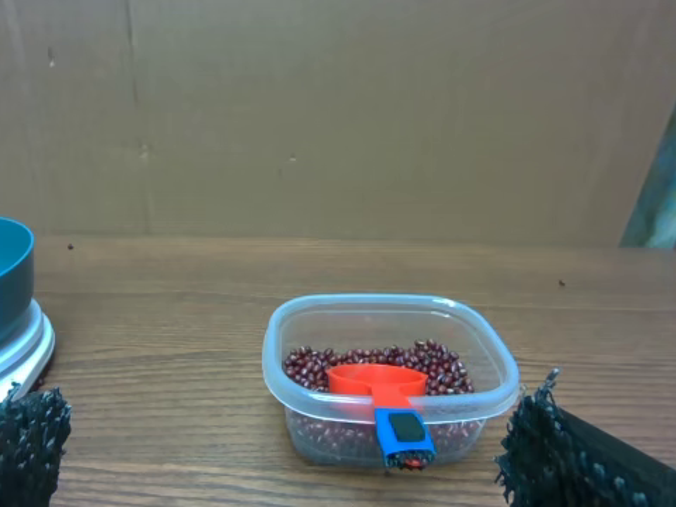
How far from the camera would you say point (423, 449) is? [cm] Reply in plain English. I'd say 19.2 cm.
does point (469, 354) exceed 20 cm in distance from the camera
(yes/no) Yes
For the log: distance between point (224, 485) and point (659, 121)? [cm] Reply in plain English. That's roughly 64.6 cm.
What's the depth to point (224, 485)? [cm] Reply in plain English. The camera is 27.9 cm from point (224, 485).
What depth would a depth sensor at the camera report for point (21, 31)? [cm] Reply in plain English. Estimated at 48.2 cm.
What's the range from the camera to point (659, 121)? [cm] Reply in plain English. About 60.3 cm.
